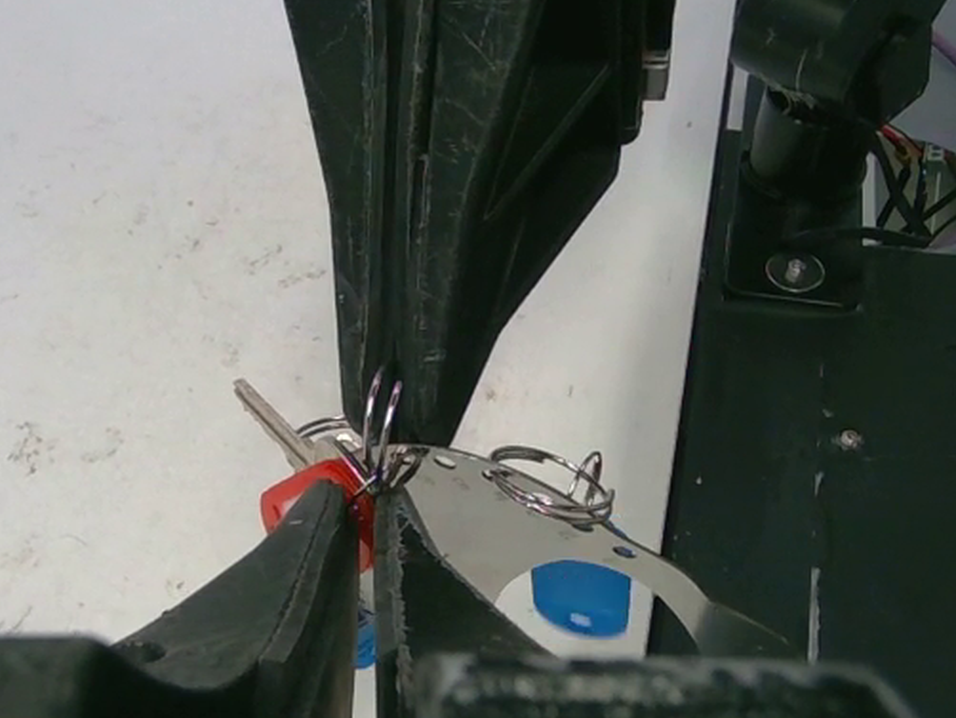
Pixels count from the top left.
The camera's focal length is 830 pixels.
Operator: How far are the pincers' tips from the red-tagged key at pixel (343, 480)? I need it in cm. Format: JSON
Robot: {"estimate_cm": 0.7}
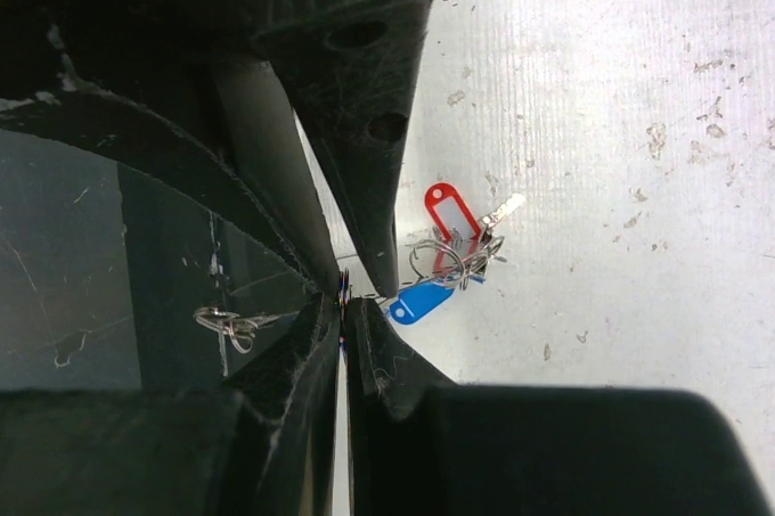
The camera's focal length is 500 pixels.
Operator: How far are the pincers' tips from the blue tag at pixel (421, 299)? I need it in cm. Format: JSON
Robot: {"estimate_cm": 18.8}
